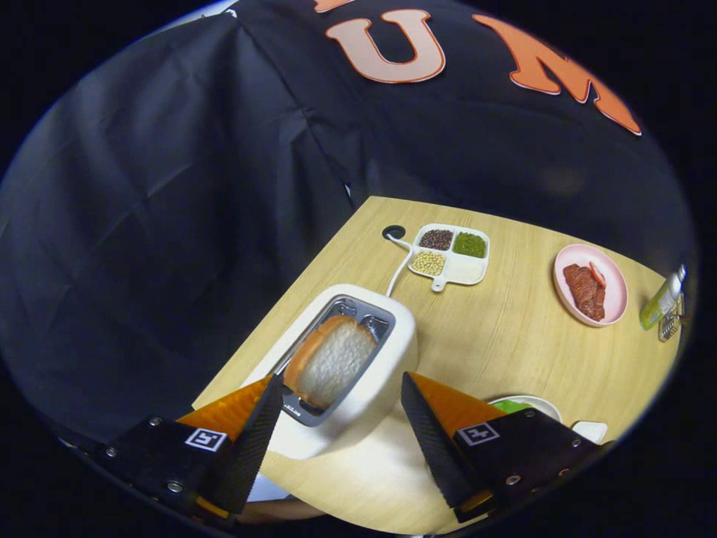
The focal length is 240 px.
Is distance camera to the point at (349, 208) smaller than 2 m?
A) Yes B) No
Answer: A)
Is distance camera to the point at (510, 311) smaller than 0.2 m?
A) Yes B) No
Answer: B)
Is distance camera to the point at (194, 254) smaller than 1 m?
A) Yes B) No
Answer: A)
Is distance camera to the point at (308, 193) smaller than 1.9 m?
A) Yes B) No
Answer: A)
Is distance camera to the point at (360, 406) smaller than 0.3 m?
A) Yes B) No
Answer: A)
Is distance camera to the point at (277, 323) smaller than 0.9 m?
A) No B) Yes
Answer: B)
